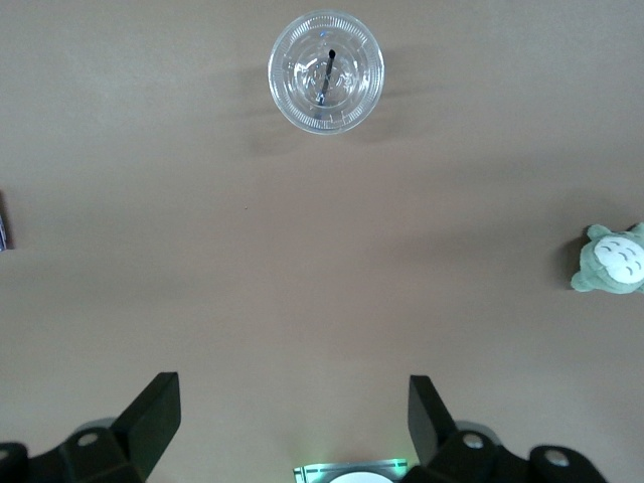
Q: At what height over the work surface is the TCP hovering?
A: Approx. 365 mm.
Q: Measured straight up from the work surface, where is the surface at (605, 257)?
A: Approx. 54 mm.
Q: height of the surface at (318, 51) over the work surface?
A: Approx. 135 mm.
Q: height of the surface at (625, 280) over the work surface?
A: Approx. 69 mm.
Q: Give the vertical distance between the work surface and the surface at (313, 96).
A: Approx. 132 mm.
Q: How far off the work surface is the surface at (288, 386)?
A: Approx. 0 mm.
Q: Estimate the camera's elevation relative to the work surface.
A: Approx. 499 mm.
